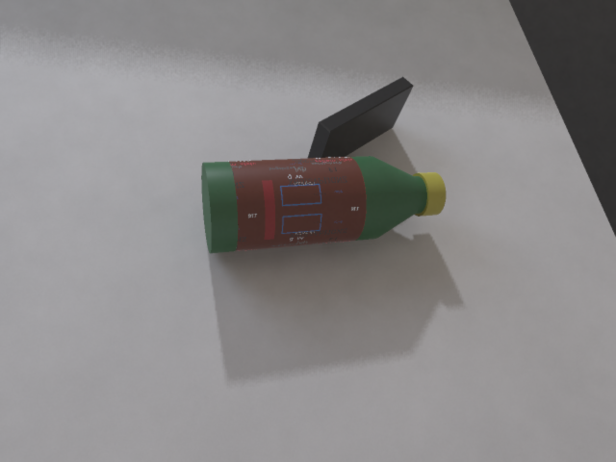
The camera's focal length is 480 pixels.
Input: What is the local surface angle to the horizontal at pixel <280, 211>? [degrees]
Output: 43°.
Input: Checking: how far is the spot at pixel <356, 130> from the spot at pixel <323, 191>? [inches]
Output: 3 inches.
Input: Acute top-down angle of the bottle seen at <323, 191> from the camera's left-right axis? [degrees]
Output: 12°.
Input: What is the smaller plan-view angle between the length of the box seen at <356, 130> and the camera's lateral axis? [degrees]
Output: 42°.
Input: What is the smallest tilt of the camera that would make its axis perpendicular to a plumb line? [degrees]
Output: 56°.
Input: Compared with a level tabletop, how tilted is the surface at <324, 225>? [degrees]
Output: 67°.
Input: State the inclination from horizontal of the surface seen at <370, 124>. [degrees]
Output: 90°.
